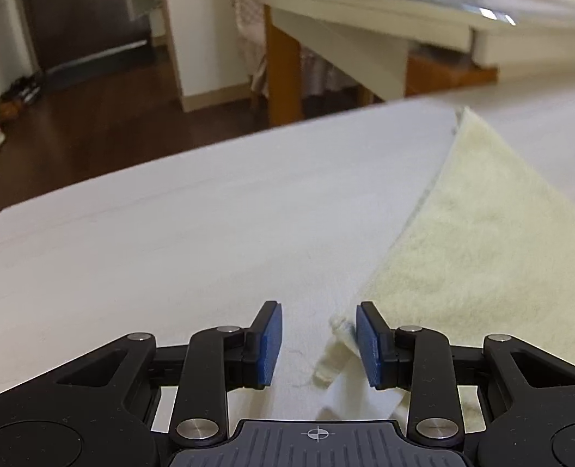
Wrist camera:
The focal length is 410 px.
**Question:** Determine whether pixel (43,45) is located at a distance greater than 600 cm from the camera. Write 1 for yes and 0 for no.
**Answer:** 0

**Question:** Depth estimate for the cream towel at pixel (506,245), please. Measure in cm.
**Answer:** 21.4 cm

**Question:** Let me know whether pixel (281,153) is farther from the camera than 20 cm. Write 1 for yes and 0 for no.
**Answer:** 1

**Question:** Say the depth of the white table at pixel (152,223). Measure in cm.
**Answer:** 26.2 cm

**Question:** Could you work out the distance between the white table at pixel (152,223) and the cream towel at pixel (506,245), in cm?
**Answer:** 22.3 cm

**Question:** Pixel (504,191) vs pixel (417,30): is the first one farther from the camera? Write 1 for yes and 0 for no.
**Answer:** 0

